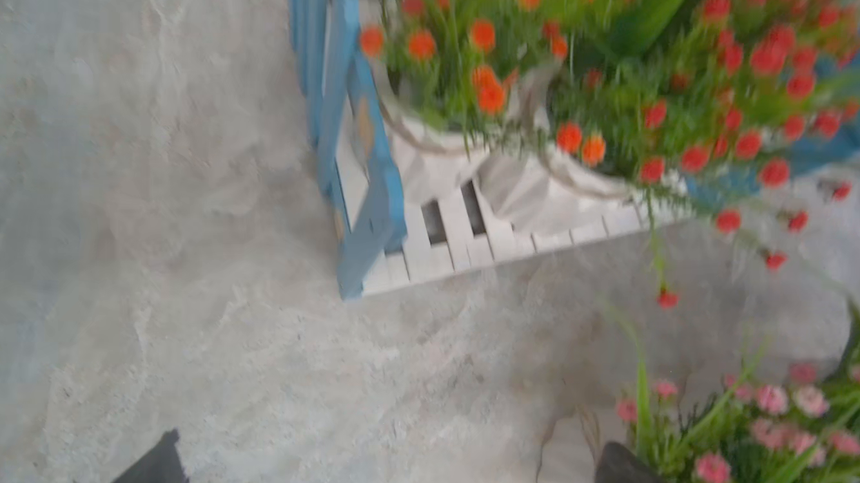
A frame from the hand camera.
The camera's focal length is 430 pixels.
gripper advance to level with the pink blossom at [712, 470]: 0.04 m.
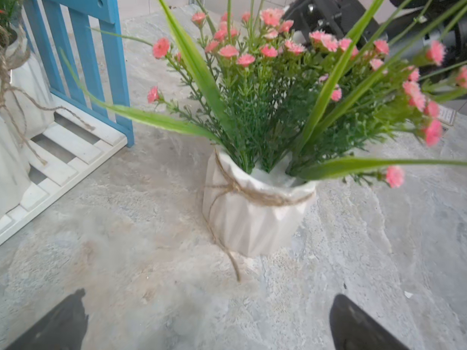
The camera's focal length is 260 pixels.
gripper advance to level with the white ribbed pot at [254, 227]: 0.08 m.
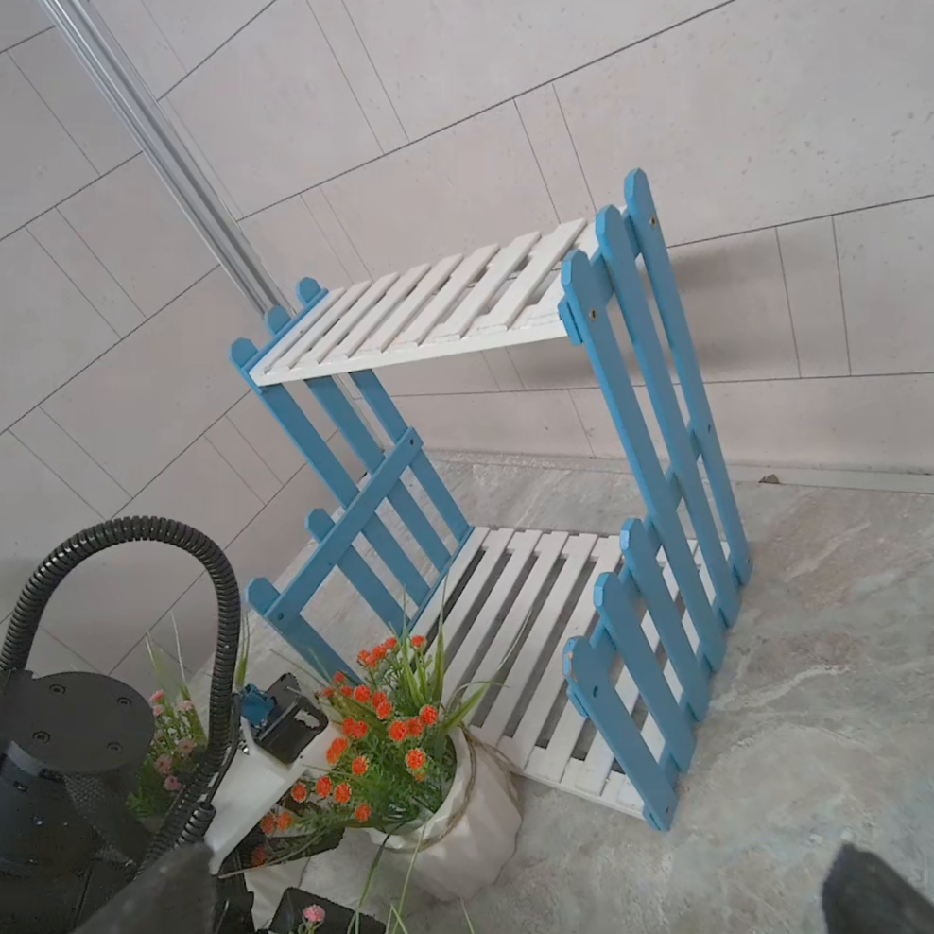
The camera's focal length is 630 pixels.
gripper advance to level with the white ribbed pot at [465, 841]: 0.21 m.
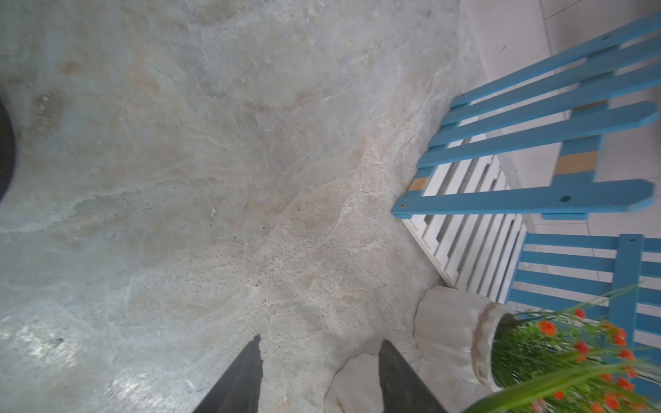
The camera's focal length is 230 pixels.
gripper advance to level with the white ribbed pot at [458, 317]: 0.11 m.
